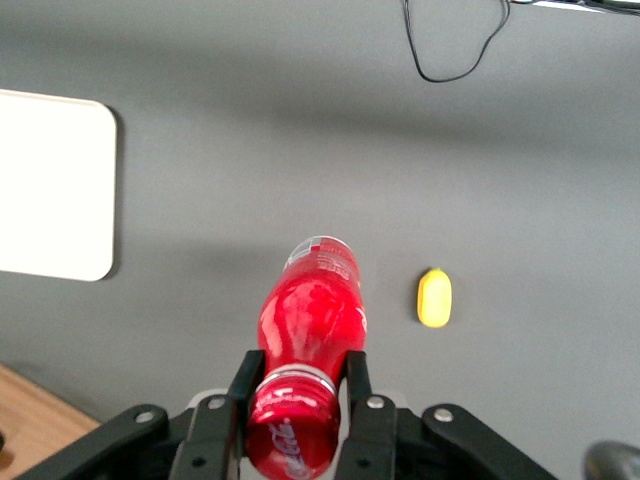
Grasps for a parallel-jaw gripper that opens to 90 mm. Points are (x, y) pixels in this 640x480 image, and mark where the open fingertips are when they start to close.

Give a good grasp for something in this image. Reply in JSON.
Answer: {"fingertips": [[402, 302], [457, 289]]}

